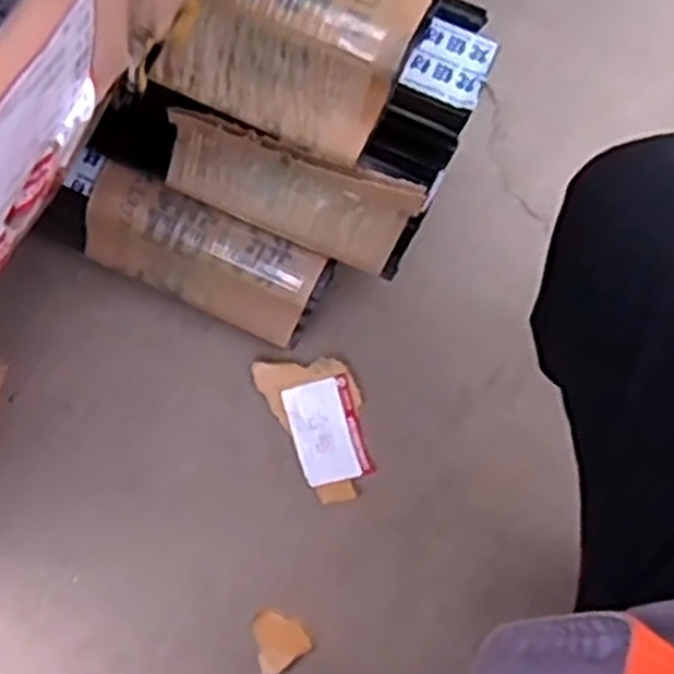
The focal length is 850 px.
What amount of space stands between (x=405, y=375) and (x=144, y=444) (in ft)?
0.820

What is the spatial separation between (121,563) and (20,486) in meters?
0.113

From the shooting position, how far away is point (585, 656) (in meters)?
0.322

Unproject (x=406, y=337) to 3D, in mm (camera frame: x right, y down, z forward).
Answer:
(59, 3, 828)

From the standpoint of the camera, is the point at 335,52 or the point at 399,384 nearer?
the point at 335,52

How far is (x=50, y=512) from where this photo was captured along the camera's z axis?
711 mm

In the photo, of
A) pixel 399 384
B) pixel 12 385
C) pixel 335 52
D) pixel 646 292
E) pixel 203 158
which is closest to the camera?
pixel 335 52

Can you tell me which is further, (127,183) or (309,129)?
(127,183)

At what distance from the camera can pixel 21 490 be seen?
2.326ft

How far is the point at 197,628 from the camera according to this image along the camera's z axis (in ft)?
2.329

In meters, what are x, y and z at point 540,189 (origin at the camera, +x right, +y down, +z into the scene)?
(0.192, -0.142, 0.920)

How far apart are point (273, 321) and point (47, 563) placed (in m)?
0.288

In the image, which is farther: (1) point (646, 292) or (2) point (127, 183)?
(2) point (127, 183)

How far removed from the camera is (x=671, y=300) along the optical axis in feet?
1.871

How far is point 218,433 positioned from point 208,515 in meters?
0.075

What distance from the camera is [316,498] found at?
763 mm

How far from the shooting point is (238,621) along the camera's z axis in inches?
28.27

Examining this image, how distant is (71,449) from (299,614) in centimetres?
24.9

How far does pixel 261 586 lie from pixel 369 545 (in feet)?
0.335

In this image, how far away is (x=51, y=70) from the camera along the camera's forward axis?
0.224 metres

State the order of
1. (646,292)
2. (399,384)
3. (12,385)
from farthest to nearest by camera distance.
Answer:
(399,384)
(12,385)
(646,292)

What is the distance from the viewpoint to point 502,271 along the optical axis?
876 mm

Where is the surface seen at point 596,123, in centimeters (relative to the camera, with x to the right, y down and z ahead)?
(25.0, -21.0, 95.6)
